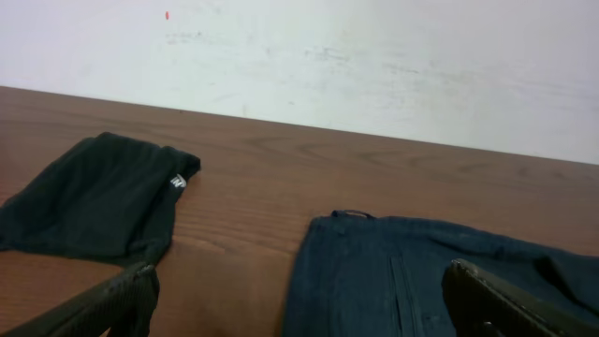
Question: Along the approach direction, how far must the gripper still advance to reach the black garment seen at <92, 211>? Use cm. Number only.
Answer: 18.0

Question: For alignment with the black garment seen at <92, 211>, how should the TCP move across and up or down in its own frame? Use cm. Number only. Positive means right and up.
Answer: (-21.0, -9.7)

